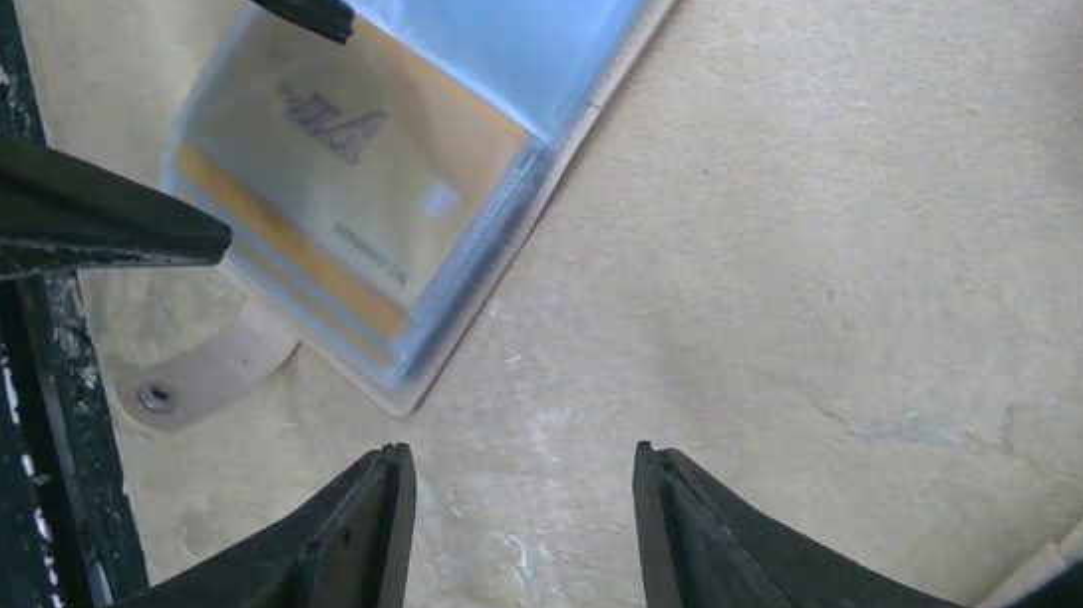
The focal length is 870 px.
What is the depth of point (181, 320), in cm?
27.0
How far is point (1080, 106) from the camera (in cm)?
18.7
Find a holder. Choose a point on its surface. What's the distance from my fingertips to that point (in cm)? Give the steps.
Where the fingertips would meet: pixel (522, 487), depth ~ 14.6 cm
Holder: pixel (634, 8), depth ~ 20.7 cm
Forward = object depth - fingertip depth = 20.7 - 14.6 = 6.1 cm
Right of the fingertips ~ 2.6 cm
Down from the fingertips ~ -10.0 cm
Distance = sqrt(forward**2 + right**2 + down**2) = sqrt(6.1**2 + 2.6**2 + (-10.0)**2) = 12.0 cm
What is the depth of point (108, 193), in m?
0.192
